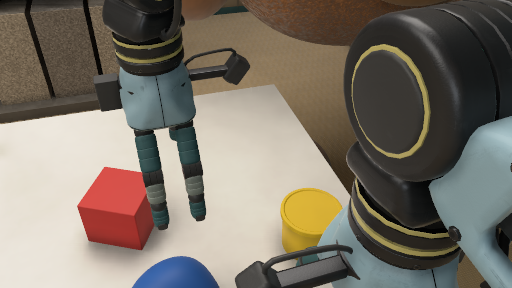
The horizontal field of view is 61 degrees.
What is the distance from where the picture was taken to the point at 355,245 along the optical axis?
0.747 ft

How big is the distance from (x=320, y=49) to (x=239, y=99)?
4.974 ft

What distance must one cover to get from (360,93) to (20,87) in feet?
6.62

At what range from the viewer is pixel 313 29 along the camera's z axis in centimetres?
113.6

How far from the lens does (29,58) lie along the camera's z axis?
181.7 centimetres

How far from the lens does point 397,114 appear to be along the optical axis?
158 millimetres

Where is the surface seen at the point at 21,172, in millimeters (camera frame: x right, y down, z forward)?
(-482, 59, 895)

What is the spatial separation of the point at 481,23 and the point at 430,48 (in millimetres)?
25

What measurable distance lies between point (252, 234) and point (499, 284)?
65.6cm

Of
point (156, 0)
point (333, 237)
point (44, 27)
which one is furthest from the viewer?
point (44, 27)

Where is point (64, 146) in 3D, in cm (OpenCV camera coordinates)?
(-42.4, 0.6, 96.4)

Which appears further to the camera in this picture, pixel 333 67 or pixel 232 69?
pixel 333 67

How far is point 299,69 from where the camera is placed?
2331mm

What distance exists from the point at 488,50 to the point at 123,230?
2.209 feet

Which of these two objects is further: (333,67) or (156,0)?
(333,67)

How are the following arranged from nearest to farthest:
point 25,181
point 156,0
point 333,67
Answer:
point 156,0 → point 25,181 → point 333,67

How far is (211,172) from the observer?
91.0 cm

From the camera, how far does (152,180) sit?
15.73 inches

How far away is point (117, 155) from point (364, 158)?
2.708 ft

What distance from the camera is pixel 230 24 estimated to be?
108.88 inches

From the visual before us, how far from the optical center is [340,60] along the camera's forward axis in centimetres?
242.3

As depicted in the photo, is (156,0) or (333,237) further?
(156,0)

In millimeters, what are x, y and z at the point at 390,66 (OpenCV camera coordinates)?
(48, -28, 156)
